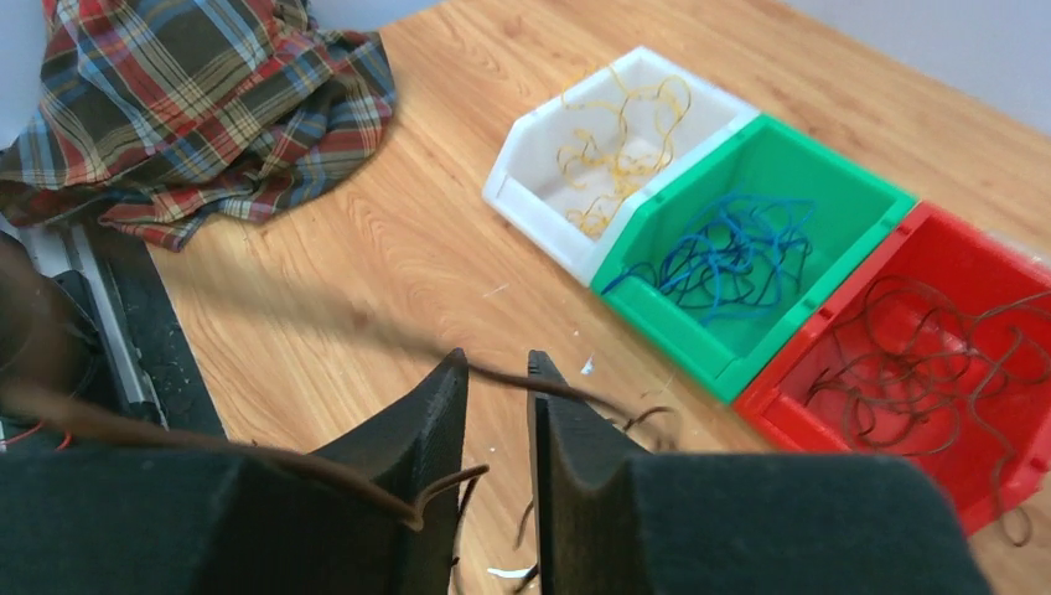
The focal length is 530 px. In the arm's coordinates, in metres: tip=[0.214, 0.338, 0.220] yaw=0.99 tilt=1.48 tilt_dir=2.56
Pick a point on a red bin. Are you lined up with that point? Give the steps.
Red bin: pixel (911, 384)
Where the gripper would land if lowered vertically: (519, 525)
Error right in the image ~ 0.262 m
Error up in the image ~ 0.084 m
Image right, in the arm's axes = (cos(yaw), sin(yaw)) = (cos(0.99), sin(0.99)) = (0.549, 0.836)
Image up, in the arm's axes = (-sin(yaw), cos(yaw)) = (-0.836, 0.549)
Move = error right * image right + error up * image up = 0.262 * (0.549, 0.836) + 0.084 * (-0.836, 0.549) = (0.074, 0.265) m
Goal = tip + move = (0.214, 0.338) + (0.074, 0.265) = (0.288, 0.603) m
Length of the move = sqrt(0.074**2 + 0.265**2) = 0.275 m
Lined up (within 0.02 m)? 0.275 >= 0.02, so no
